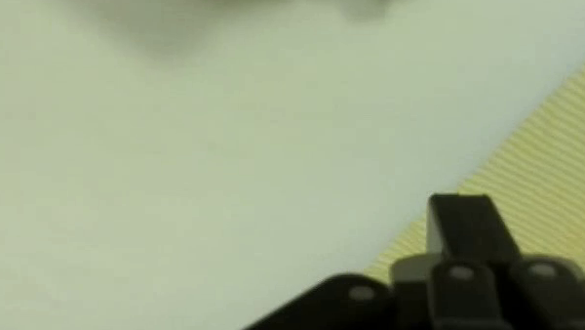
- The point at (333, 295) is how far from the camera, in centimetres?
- ~11.9 centimetres.
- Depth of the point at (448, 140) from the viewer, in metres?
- ~0.362 metres.
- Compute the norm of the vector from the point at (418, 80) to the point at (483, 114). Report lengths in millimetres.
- ~49 millimetres.
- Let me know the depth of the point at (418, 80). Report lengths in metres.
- ~0.332 metres.
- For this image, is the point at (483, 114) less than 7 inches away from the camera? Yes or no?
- No.
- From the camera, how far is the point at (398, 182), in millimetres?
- ~370 millimetres.
